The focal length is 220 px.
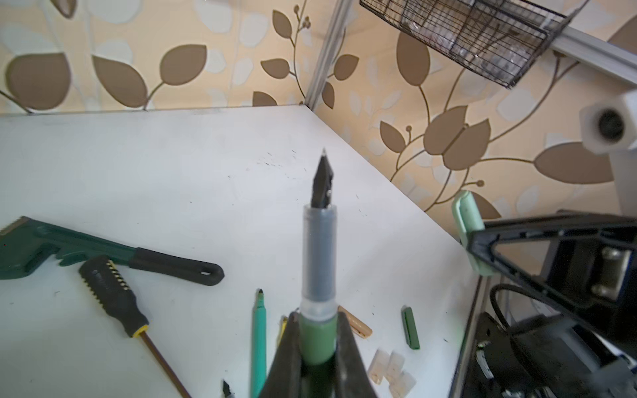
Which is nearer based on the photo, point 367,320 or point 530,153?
point 367,320

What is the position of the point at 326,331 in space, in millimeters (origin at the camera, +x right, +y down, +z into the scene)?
(2, 37, 65)

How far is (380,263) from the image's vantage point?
42.8 centimetres

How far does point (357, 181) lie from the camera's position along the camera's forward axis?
592 millimetres

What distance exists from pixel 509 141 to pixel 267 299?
60.6cm

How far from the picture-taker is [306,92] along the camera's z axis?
2.631ft

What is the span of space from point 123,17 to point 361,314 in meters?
0.607

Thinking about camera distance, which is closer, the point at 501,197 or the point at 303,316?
the point at 303,316

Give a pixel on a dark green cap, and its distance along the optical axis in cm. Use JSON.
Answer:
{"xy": [410, 327], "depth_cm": 34.9}

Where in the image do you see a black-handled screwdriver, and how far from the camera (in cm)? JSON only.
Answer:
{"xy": [110, 293], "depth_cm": 22.4}

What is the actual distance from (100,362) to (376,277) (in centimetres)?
36.5

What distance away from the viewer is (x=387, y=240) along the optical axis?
47.8cm

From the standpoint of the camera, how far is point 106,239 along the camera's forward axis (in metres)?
0.277

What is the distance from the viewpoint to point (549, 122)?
461mm

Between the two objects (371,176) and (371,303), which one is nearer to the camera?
(371,303)

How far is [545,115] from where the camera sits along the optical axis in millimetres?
462

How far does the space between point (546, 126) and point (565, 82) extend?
77mm

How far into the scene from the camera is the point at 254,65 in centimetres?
59.9

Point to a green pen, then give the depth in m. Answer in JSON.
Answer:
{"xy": [318, 258], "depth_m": 0.062}

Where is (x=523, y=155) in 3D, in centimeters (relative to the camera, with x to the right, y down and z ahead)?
(46.4, -9.2, 50.1)
